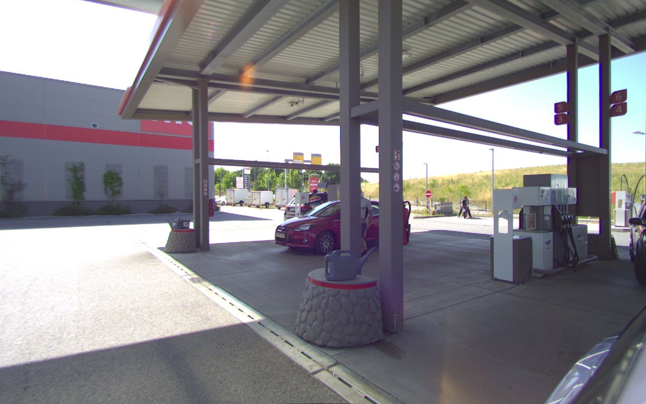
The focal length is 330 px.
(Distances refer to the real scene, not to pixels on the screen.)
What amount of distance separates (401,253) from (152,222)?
607 inches

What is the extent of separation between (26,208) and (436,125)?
27086 millimetres

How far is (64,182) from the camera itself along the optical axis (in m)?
23.4

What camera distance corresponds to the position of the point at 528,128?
5702 millimetres

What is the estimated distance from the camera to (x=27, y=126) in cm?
2229

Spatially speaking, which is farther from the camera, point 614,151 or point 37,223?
point 37,223

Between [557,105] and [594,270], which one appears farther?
[557,105]

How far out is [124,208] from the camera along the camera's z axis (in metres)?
24.9

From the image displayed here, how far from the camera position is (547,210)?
22.3 feet

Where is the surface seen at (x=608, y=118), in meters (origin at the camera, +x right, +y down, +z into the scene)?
(7.26, -1.94, 8.37)

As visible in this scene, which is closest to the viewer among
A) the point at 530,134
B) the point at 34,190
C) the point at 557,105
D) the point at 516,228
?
the point at 530,134

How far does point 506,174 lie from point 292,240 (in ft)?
189

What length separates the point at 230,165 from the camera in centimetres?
1067

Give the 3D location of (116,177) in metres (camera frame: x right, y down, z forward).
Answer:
(-15.24, -1.47, 25.14)

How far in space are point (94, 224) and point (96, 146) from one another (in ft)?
30.4

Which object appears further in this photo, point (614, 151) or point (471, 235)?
point (471, 235)

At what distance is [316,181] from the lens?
37.9 m

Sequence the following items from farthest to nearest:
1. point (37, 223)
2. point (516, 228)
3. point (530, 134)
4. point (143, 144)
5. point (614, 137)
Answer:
point (143, 144), point (37, 223), point (614, 137), point (516, 228), point (530, 134)

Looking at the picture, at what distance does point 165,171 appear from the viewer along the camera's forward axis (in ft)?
89.5

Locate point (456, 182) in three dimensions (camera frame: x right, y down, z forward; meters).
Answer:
(23.70, -2.56, 57.48)

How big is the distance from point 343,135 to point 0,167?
27.1 meters

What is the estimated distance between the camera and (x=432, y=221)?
21884 millimetres

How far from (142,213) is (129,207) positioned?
1.00 metres
